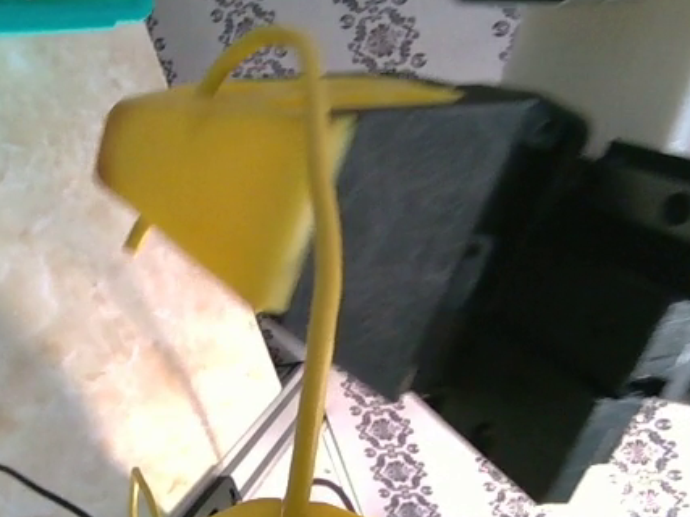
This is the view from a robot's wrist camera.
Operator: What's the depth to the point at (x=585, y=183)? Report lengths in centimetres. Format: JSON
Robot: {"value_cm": 13.6}
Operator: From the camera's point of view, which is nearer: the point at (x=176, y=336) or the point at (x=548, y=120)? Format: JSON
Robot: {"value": "point at (x=548, y=120)"}
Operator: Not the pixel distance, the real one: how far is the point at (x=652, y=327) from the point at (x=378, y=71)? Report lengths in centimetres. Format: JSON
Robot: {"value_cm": 56.9}
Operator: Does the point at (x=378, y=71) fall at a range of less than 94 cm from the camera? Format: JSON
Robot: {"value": true}
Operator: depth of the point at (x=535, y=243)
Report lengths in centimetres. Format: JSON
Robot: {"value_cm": 13.3}
